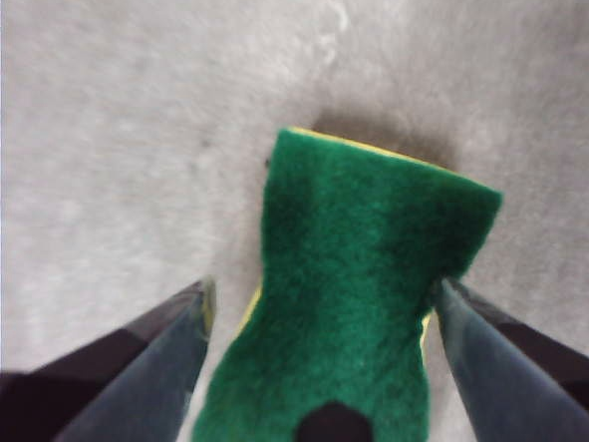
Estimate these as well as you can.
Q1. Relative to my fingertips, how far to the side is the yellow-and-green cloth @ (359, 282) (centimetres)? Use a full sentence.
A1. Compared with the fingertips, the yellow-and-green cloth @ (359, 282) sits off to the side by 0.9 centimetres to the right.

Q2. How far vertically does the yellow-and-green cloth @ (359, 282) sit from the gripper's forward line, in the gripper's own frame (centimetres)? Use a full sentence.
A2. In the end effector frame, the vertical misalignment between the approach axis and the yellow-and-green cloth @ (359, 282) is 0.9 centimetres up.

